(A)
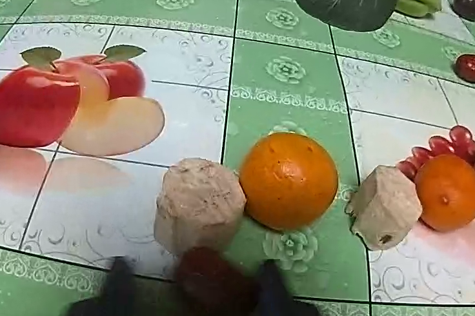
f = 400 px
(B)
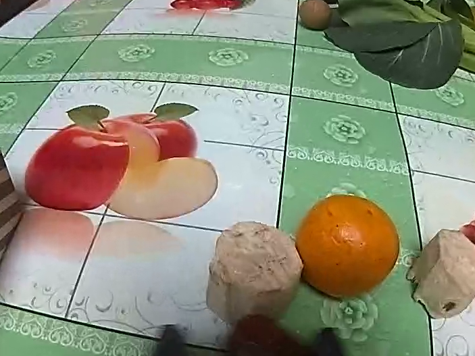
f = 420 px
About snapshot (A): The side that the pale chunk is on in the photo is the right.
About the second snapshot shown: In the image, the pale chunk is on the right.
